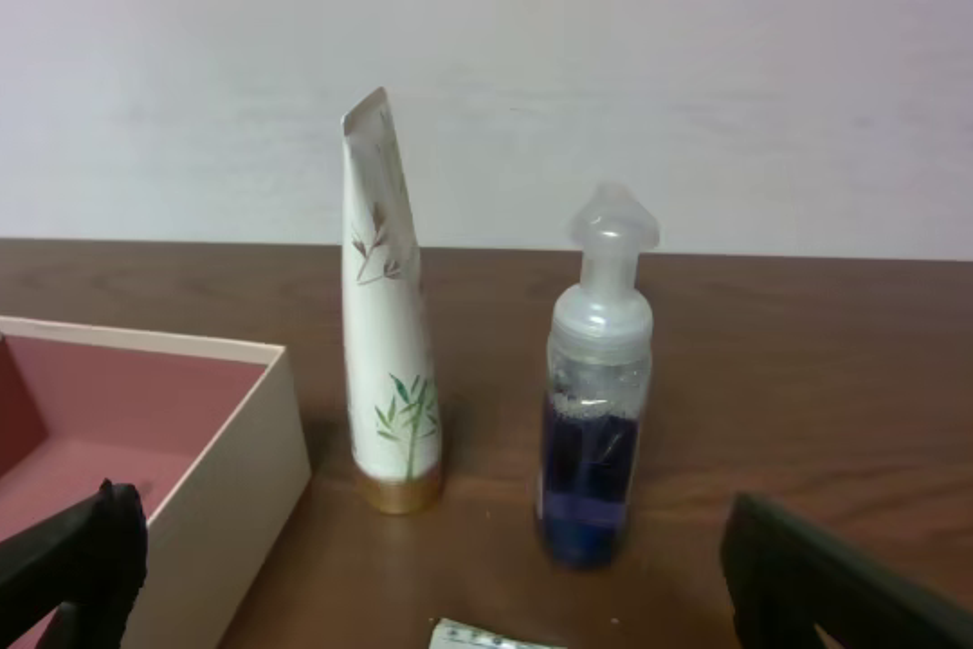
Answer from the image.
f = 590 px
Query: Which would be the incorrect pick if the instruction was 'take the one on the right in this view', the white bottle at (x=604, y=318) or the Pantene tube at (x=391, y=393)?
Result: the Pantene tube
Query: Counting objects from the left edge of the photo, would the Pantene tube at (x=391, y=393) be counted before the white bottle at (x=604, y=318)?
Result: yes
